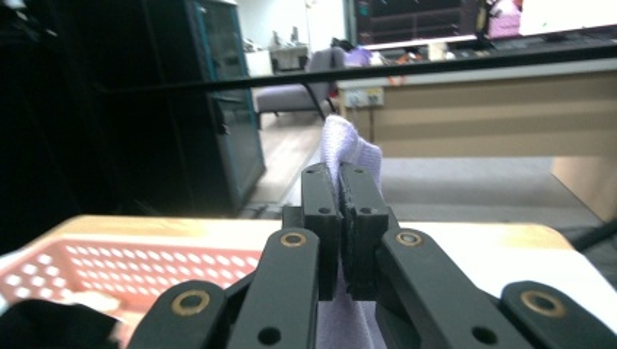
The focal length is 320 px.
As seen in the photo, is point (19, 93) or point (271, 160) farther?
point (271, 160)

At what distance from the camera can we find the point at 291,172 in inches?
92.19

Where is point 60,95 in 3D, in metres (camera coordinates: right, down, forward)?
(-0.999, -0.324, 1.269)

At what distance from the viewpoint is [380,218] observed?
0.08m

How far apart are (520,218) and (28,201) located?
2.07 metres

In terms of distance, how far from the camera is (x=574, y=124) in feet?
4.21

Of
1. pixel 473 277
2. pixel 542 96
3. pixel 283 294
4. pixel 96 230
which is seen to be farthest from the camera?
pixel 542 96

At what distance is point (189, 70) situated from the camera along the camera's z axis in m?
1.34

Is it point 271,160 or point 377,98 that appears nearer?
point 377,98

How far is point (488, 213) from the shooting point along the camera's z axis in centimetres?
157.3

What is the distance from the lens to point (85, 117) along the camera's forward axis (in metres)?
1.33

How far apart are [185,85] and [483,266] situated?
1.17m

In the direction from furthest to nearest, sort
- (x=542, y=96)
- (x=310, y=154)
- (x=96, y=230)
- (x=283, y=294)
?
(x=310, y=154) → (x=542, y=96) → (x=96, y=230) → (x=283, y=294)

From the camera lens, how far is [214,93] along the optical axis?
4.877 ft

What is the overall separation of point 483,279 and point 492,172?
1906 millimetres

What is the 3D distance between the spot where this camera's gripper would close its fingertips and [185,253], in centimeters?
22.8

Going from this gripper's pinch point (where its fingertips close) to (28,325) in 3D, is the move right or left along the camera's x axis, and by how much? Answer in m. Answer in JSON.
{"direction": "left", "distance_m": 0.236}

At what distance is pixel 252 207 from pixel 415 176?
105.8cm

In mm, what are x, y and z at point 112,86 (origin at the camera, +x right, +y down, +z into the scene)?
(-826, -377, 1333)

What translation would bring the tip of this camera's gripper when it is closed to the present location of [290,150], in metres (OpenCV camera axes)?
(-0.158, -0.228, 2.697)

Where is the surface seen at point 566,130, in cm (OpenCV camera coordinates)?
(107.5, -18.7, 129.7)

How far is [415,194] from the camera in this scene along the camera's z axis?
1.84m

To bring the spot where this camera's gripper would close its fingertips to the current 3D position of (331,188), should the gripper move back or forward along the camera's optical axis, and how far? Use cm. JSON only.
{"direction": "back", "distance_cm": 1.8}

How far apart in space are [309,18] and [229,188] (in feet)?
9.77

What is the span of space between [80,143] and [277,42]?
3.19m

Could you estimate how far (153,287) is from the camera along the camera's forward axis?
12.64 inches

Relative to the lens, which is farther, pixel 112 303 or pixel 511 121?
pixel 511 121
